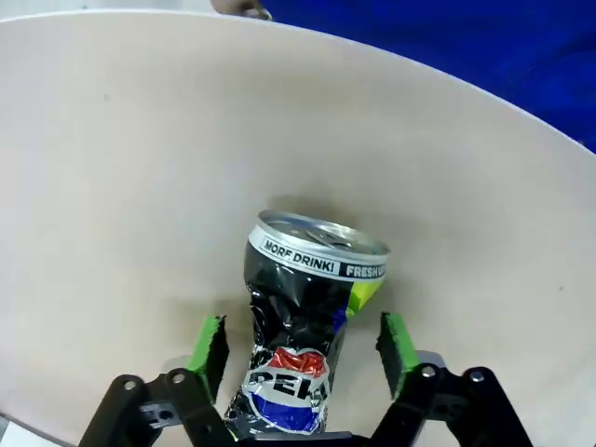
Query: Need depth of pixel (382, 60) from the camera. [inches] Round it. Reply in plain English.
Result: 6 inches.
Query: In this picture, how far from the camera is pixel (579, 158) (inches)? Round it. Reply in plain English.
Result: Estimated at 6 inches.
Query: How far back from the lens is the dented dark can (inches)? Round it. Reply in plain English.
Result: It's about 5 inches away.
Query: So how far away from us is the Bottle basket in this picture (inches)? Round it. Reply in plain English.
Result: I can't see the Bottle basket here.
